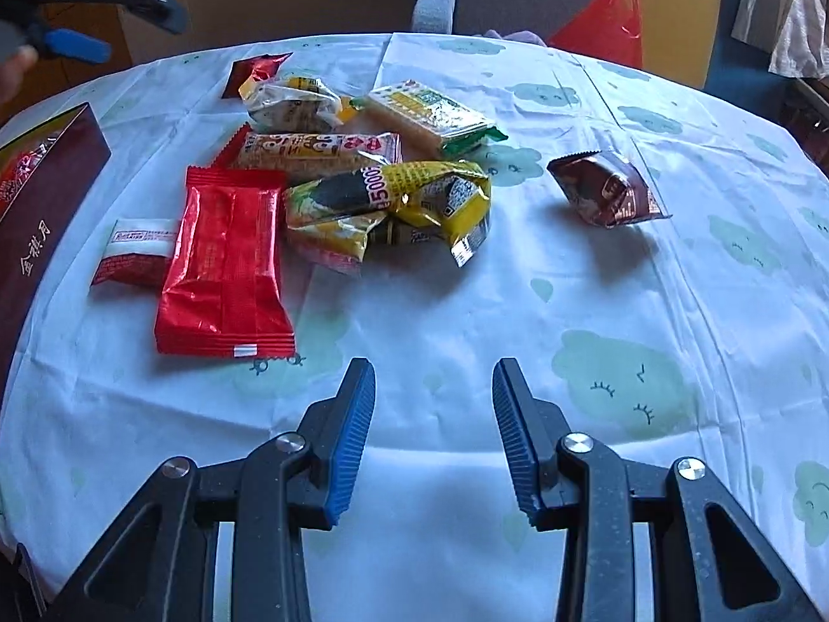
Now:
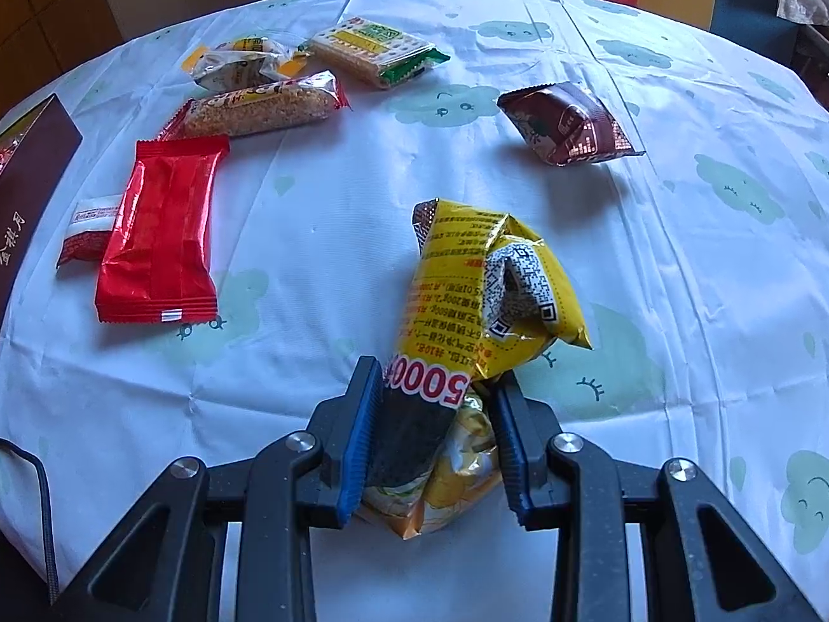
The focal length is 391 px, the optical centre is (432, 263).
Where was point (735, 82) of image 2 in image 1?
[737, 145]
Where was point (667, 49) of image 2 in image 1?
[677, 115]
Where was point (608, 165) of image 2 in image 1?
[639, 225]
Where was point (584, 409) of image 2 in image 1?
[639, 431]
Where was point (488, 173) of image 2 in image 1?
[541, 231]
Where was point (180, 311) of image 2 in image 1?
[255, 346]
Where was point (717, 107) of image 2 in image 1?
[723, 170]
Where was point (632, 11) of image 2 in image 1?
[642, 75]
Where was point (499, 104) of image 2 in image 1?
[548, 168]
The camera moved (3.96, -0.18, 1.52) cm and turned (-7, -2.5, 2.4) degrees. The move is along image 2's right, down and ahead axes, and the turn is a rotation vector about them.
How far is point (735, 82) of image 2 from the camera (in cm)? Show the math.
Match in image 1: (737, 145)
Lens distortion: too large to triangulate
Depth by eye ≈ 25.2 cm
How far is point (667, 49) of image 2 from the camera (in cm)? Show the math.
Match in image 1: (677, 115)
Lens distortion: too large to triangulate
Depth by eye ≈ 27.1 cm
